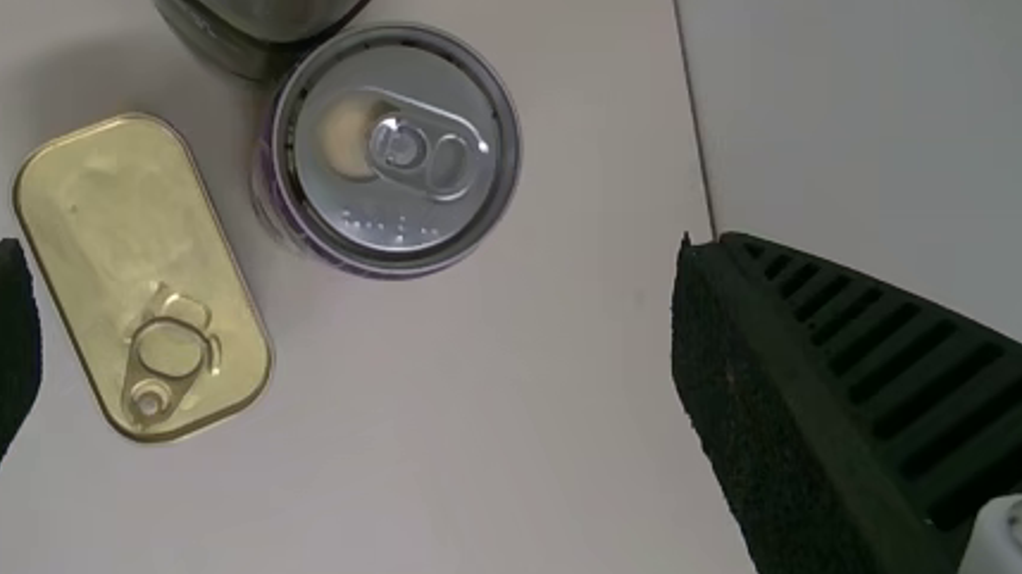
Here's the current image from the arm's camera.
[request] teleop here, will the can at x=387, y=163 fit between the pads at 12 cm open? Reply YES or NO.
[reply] YES
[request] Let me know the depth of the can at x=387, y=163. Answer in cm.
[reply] 20.2 cm
